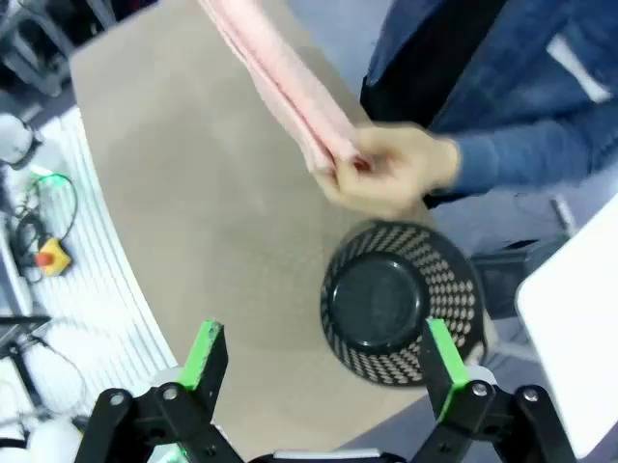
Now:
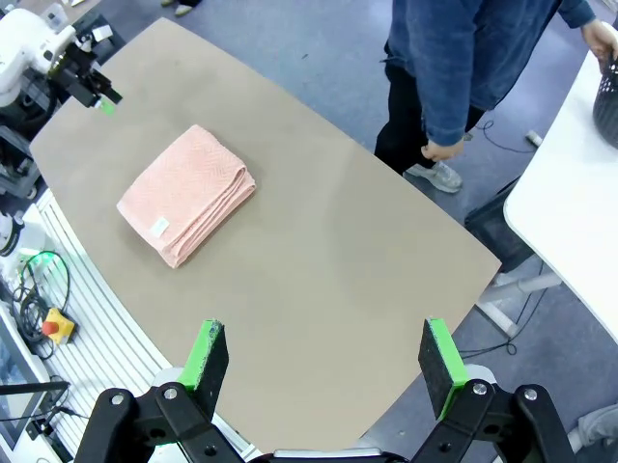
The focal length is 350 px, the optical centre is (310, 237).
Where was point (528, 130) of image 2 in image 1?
[555, 196]
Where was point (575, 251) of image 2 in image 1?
[564, 349]
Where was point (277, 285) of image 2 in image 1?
[291, 298]
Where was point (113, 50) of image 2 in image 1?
out of view
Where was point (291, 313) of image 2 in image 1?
[296, 329]
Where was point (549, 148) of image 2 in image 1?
[579, 246]
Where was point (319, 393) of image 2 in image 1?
[299, 407]
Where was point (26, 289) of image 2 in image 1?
[29, 208]
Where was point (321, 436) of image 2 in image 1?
[288, 444]
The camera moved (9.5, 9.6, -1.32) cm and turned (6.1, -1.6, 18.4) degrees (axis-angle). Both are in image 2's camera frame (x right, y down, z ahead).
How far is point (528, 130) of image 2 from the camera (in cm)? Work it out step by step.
In image 1: (555, 196)
Lens distortion: too large to triangulate
Depth by eye ≈ 168.1 cm
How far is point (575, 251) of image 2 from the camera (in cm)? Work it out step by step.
In image 1: (564, 349)
Lens distortion: too large to triangulate
Depth by eye ≈ 63.6 cm
